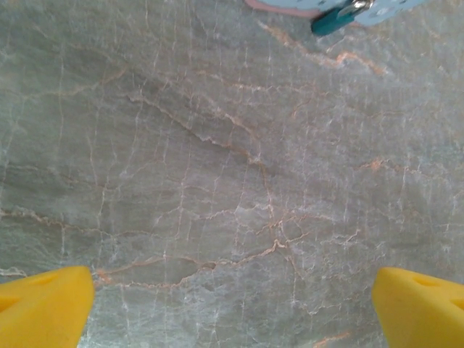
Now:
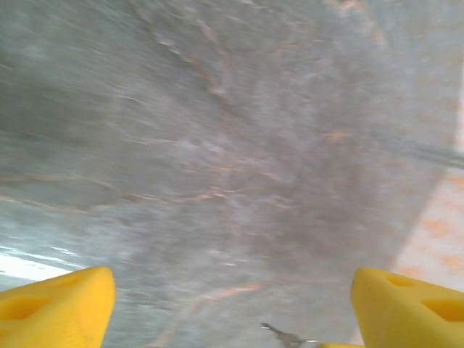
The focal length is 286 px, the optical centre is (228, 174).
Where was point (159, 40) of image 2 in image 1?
[202, 139]
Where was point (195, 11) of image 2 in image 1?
[221, 109]
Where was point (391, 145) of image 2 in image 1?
[441, 155]
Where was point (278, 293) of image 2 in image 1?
[376, 338]
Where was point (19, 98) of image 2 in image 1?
[120, 208]
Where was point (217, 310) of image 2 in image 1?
out of view
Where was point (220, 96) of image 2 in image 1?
[257, 163]
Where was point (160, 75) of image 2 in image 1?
[208, 162]
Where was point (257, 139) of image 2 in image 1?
[300, 189]
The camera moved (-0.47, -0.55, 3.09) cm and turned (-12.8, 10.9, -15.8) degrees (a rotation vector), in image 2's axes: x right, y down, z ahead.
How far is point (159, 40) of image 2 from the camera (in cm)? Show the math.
In image 1: (202, 139)
Lens distortion: small
With the camera's turn undone = (202, 139) rotated by (12.8, -10.9, 15.8) degrees = (164, 55)
Disparity in y = 55 - 40 = 15 px
Pixels from centre = 55 - 174 = -119 px
Depth = (focal length · move down - pixels from centre · move ahead) / disparity = (286 · (-0.55) - (-119) · 3.09) / 15 = (-157.3 - (-367.71)) / 15 = 210.41 / 15 = 14.0 cm
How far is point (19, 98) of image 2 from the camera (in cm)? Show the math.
In image 1: (120, 208)
Lens distortion: small
With the camera's turn undone = (120, 208) rotated by (12.8, -10.9, 15.8) degrees = (54, 102)
Disparity in x = 54 - 19 = 35 px
Pixels from centre = 54 - 228 = -174 px
Depth = (focal length · move right - pixels from centre · move ahead) / disparity = (286 · (-0.47) - (-174) · 3.09) / 35 = (-134.42 - (-537.66)) / 35 = 403.24 / 35 = 11.5 cm
